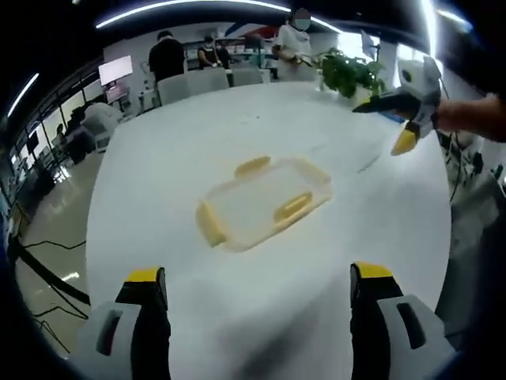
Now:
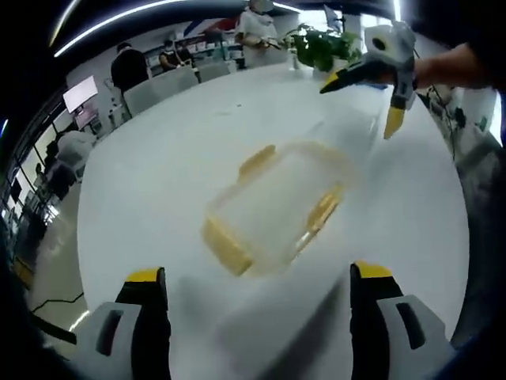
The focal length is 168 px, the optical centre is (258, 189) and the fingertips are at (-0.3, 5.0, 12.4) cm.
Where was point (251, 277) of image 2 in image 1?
[223, 250]
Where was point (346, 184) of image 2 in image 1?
[321, 199]
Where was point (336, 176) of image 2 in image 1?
[312, 190]
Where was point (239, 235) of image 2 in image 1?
[222, 219]
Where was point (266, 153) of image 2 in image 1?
[260, 162]
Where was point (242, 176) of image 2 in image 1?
[236, 177]
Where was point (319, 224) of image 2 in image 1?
[284, 223]
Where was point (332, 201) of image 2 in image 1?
[300, 208]
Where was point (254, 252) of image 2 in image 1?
[229, 233]
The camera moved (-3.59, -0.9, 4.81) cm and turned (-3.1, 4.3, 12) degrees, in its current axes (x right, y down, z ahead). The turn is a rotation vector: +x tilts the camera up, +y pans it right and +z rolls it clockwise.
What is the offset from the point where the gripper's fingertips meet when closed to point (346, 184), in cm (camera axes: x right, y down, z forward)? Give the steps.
In image 1: (321, 199)
Lens distortion: too large to triangulate
Depth by eye ≈ 19.3 cm
Right of the camera ≈ 11.3 cm
Down from the camera ≈ -0.7 cm
Offset = (right, down, depth) − fingertips = (11.3, -0.7, 19.3) − (-0.3, 5.0, 12.4) = (11.6, -5.7, 6.9) cm
Would closing now pinch that exact spot? no
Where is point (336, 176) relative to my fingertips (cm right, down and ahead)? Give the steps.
In image 1: (312, 190)
Lens distortion: too large to triangulate
Depth by eye ≈ 20.3 cm
Right of the camera ≈ 10.3 cm
Down from the camera ≈ -1.7 cm
Offset = (right, down, depth) − fingertips = (10.3, -1.7, 20.3) − (-0.3, 5.0, 12.4) = (10.6, -6.7, 7.9) cm
Would closing now pinch that exact spot? no
